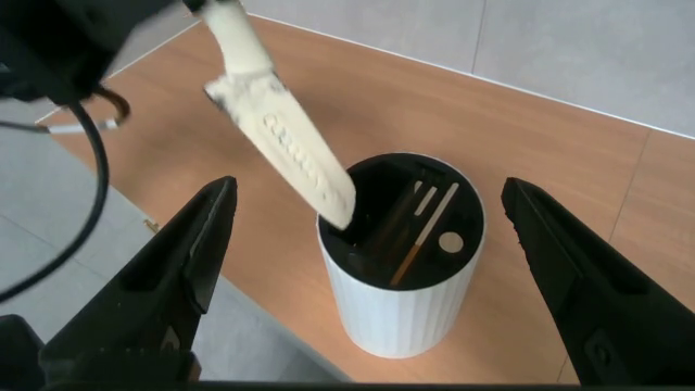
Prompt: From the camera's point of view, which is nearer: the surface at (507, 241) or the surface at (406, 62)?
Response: surface at (507, 241)

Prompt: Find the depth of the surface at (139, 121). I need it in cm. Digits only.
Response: 82

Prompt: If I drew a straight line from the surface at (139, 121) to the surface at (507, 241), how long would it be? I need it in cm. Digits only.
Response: 81

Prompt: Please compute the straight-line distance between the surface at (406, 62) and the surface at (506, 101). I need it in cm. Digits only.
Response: 24

